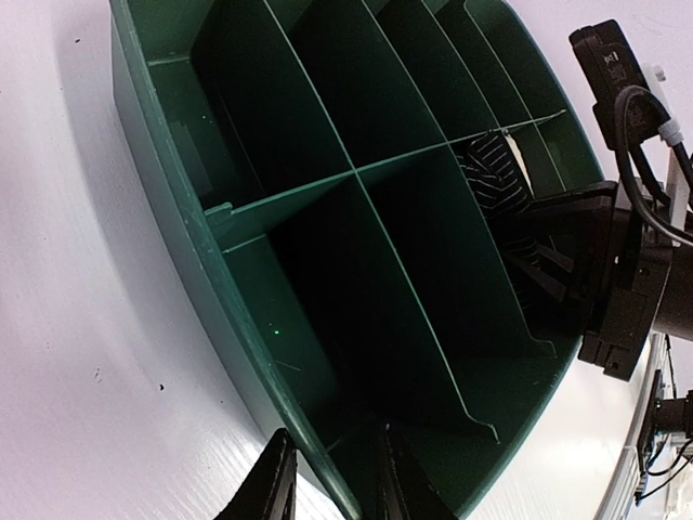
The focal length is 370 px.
Question: What's the z-distance of the surface at (x=160, y=312) from the camera? Round it.
Answer: Approximately 14 cm.

Question: closest to cam between the surface at (x=329, y=326) and the surface at (x=538, y=89)?
Answer: The surface at (x=329, y=326).

Question: What depth would a depth sensor at the camera report for the surface at (x=460, y=302)? Round it.
Answer: Approximately 18 cm.

Question: The surface at (x=329, y=326) to the surface at (x=460, y=302), how far? Round it.
Answer: Approximately 7 cm.

